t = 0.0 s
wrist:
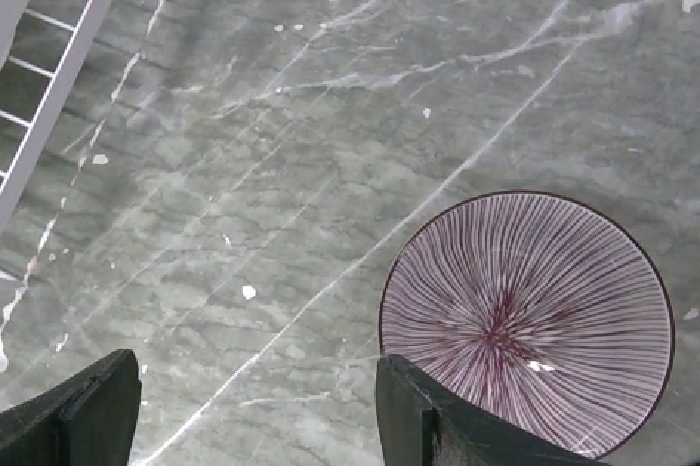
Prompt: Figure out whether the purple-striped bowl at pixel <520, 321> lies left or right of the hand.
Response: Right.

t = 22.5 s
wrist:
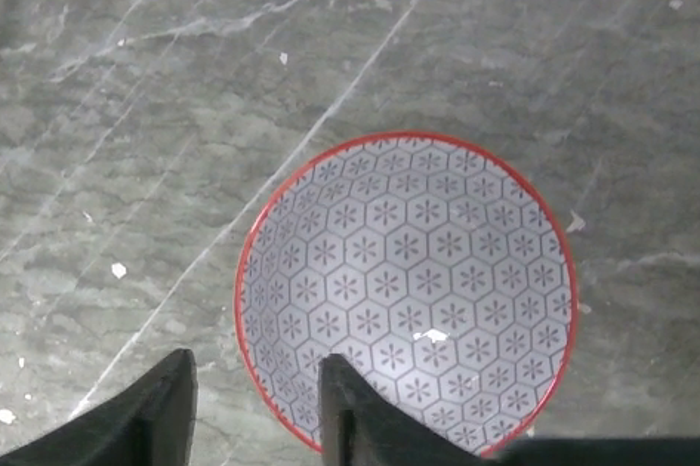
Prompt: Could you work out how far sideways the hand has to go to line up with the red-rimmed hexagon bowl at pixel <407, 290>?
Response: Right 56 mm.

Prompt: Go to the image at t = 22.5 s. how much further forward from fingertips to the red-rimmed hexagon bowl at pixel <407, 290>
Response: 72 mm.

